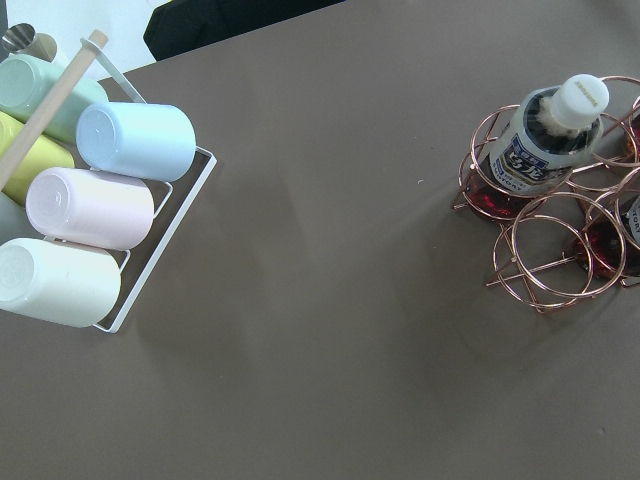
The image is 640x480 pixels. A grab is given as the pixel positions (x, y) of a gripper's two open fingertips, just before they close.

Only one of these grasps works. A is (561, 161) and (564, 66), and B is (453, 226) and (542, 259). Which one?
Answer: A

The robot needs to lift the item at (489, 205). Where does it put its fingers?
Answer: [[503, 113], [618, 148]]

